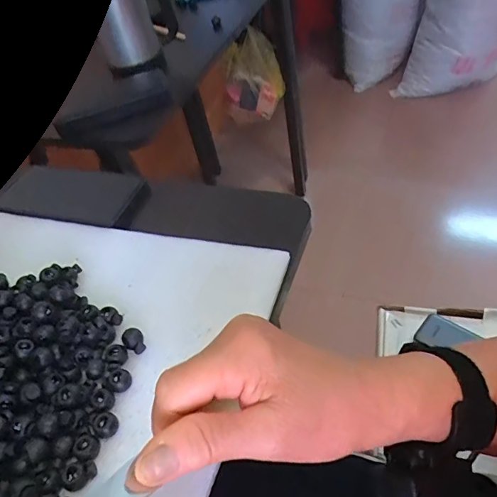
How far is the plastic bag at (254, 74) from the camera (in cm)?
117.2
